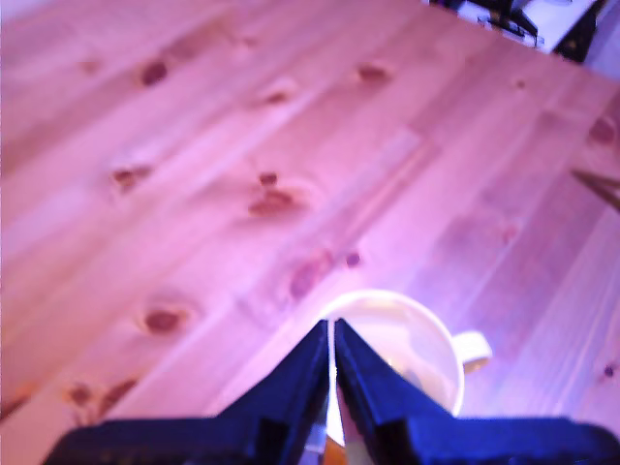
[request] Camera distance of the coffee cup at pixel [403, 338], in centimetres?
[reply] The coffee cup at pixel [403, 338] sits about 26.1 cm away.
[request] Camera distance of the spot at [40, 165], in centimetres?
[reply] The spot at [40, 165] sits about 39.8 cm away.
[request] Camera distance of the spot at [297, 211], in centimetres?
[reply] The spot at [297, 211] sits about 37.2 cm away.
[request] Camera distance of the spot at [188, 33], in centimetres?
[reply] The spot at [188, 33] sits about 50.4 cm away.
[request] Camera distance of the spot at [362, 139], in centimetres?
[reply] The spot at [362, 139] sits about 41.7 cm away.
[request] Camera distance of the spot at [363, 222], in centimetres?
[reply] The spot at [363, 222] sits about 36.6 cm away.
